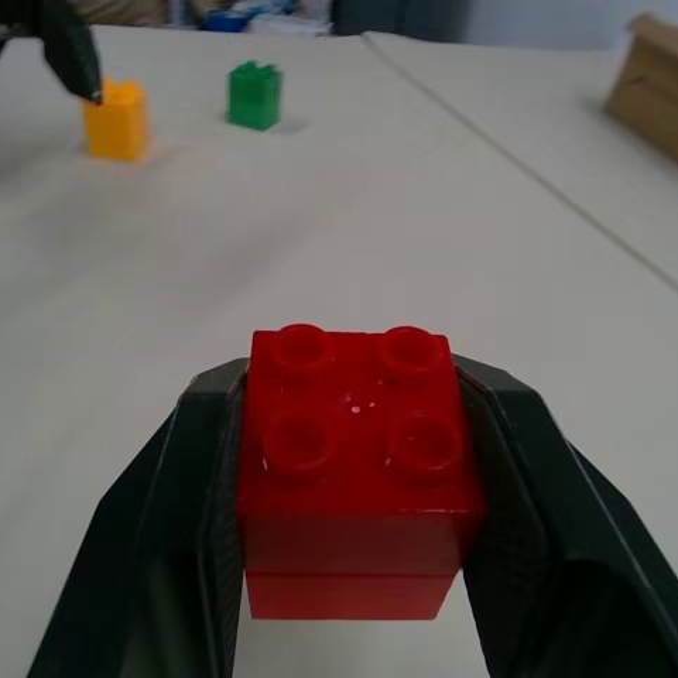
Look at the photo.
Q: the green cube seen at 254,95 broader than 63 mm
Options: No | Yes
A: No
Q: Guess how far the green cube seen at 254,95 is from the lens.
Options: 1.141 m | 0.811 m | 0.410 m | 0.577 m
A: 0.410 m
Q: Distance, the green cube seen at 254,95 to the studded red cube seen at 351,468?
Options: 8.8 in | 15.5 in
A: 15.5 in
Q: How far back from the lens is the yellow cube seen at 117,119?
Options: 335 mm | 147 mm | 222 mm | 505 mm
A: 335 mm
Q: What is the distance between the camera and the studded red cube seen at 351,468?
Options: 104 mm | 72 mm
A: 72 mm
